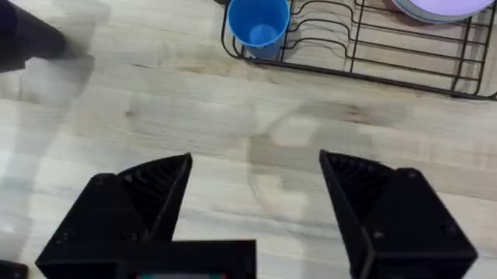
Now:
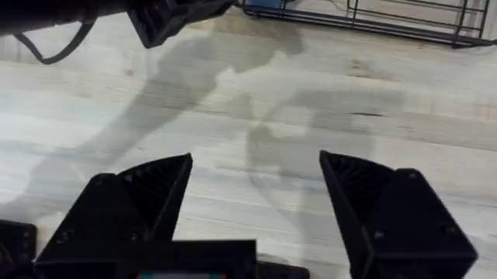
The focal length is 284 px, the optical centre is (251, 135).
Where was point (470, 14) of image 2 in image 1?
[468, 64]
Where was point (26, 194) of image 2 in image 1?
[19, 232]
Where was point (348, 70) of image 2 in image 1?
[346, 116]
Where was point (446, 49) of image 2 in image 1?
[444, 98]
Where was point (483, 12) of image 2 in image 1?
[481, 62]
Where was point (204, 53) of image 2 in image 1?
[203, 96]
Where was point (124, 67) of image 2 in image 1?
[123, 108]
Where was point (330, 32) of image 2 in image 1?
[328, 79]
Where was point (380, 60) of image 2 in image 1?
[379, 106]
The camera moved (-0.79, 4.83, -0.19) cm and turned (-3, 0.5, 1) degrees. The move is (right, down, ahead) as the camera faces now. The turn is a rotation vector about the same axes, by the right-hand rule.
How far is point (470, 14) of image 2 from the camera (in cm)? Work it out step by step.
Match in image 1: (468, 64)
Lens distortion: small
Corrected for the turn = (468, 64) rotated by (3, -0.5, -1) degrees = (466, 45)
Parallax in y = 45 − 14 = 31 px
Pixels from centre = 45 − 135 = -90 px
Depth = (focal length × move down − pixels from centre × move ahead) ÷ parallax = (284 × 4.83 − (-90) × (-0.19)) ÷ 31 = (1371.72 − 17.1) ÷ 31 = 1354.62 ÷ 31 = 43.7 cm
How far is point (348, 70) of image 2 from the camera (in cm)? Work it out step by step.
Match in image 1: (346, 116)
Lens distortion: small
Corrected for the turn = (346, 116) rotated by (3, -0.5, -1) degrees = (343, 99)
Parallax in y = 99 − 70 = 29 px
Pixels from centre = 99 − 135 = -36 px
Depth = (focal length × move down − pixels from centre × move ahead) ÷ parallax = (284 × 4.83 − (-36) × (-0.19)) ÷ 29 = (1371.72 − 6.84) ÷ 29 = 1364.88 ÷ 29 = 47.1 cm
